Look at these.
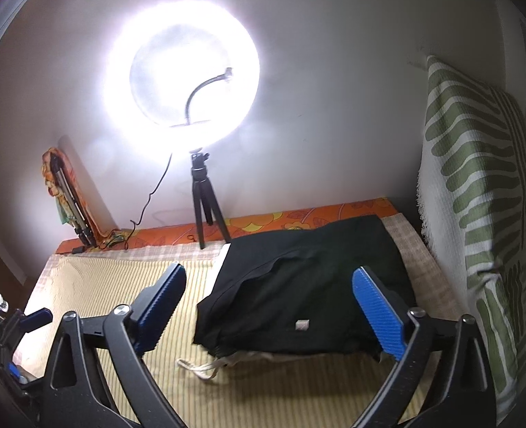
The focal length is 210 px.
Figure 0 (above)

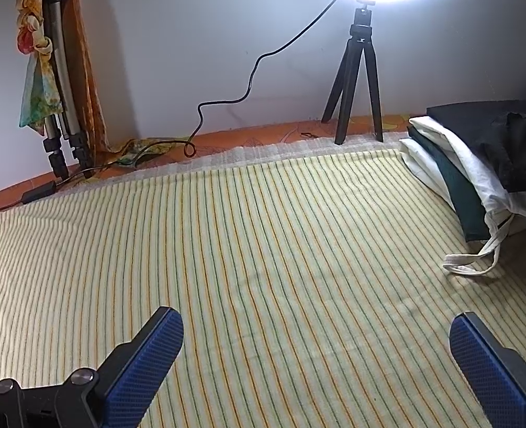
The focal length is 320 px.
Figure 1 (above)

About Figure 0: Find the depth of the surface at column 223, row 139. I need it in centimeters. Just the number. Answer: 41.2
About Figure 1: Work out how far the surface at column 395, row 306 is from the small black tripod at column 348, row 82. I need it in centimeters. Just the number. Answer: 31.6
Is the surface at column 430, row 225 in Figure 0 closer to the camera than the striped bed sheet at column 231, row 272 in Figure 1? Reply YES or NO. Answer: NO
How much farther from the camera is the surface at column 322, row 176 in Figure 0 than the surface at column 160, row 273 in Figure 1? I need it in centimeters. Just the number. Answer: 17.1
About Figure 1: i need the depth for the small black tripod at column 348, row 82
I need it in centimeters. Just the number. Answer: 41.8
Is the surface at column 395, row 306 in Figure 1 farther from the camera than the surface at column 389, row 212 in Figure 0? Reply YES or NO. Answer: NO
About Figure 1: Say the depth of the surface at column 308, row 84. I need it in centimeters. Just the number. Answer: 48.0
